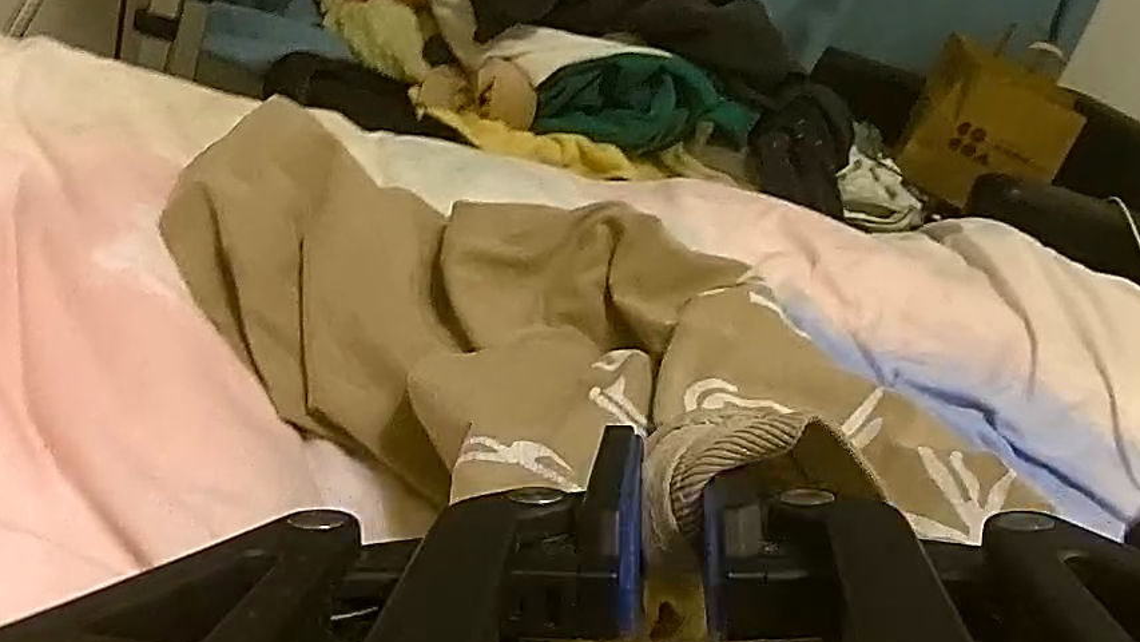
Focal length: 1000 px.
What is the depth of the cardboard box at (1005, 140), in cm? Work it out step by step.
Physical span ≈ 29.0 cm
Endpoints: (922, 95), (1057, 169)
Apparent span = √((1057 − 922)² + (169 − 95)²) = 154 px
Depth = focal length × physical span ÷ apparent span = 1000 × 29.0 ÷ 154 = 188.3 cm
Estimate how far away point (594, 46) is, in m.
1.21
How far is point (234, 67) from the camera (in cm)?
118.9
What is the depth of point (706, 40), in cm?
128.6
